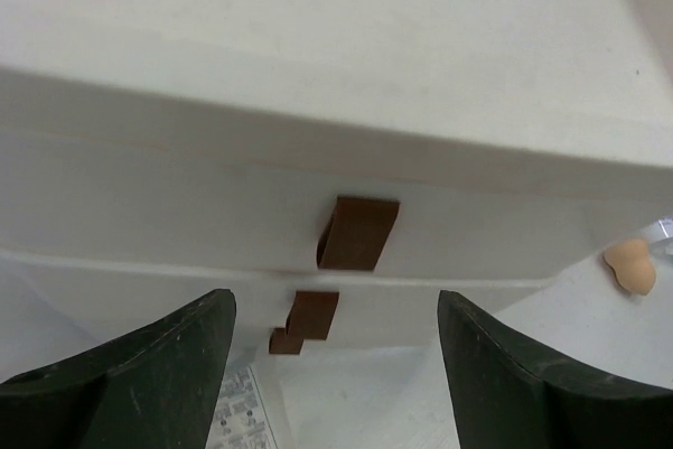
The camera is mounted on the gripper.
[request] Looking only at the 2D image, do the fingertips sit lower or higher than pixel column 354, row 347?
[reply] higher
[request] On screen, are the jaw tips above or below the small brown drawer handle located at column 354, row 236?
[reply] below
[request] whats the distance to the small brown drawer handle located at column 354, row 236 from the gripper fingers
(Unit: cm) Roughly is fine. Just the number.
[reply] 2
